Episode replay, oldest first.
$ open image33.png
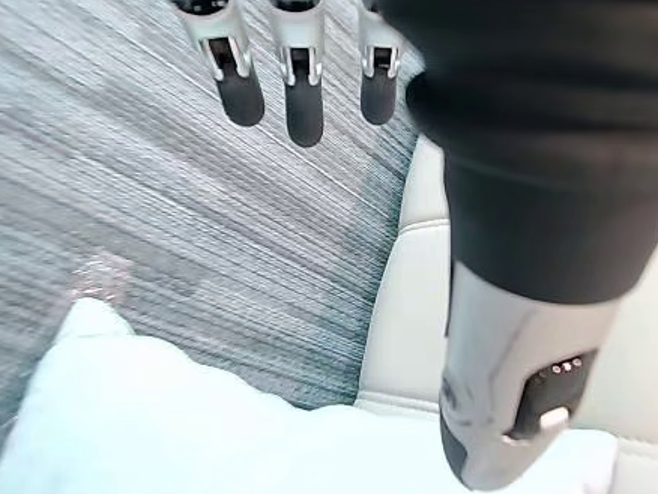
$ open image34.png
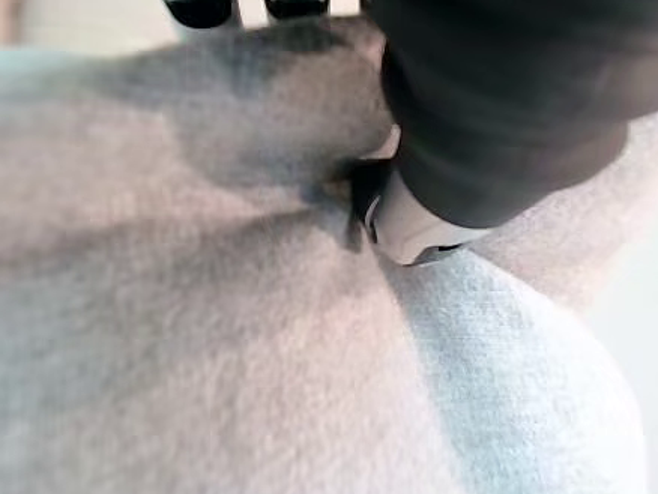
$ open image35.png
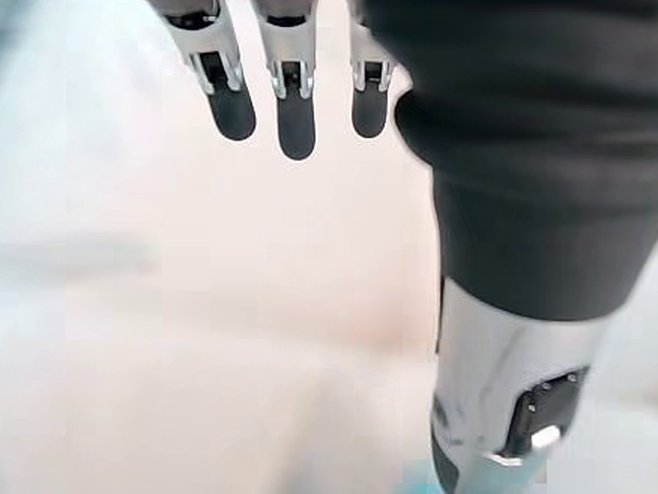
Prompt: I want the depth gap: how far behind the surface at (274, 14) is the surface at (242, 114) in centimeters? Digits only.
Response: 3.7

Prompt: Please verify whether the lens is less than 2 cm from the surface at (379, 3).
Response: no

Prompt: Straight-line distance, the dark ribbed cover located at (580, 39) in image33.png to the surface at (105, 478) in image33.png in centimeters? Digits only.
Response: 30.7

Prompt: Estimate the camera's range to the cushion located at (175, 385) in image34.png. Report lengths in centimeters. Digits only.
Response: 9.8

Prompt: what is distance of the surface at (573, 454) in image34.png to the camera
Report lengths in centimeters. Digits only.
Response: 10.5

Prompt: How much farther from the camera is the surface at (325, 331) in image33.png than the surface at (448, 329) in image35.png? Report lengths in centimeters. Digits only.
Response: 50.9

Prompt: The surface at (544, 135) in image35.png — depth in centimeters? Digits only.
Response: 4.7

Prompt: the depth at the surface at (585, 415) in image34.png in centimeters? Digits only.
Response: 10.9

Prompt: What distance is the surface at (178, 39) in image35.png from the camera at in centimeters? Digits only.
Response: 12.4

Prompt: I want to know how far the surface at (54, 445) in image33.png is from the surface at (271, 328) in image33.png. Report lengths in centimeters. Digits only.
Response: 26.0

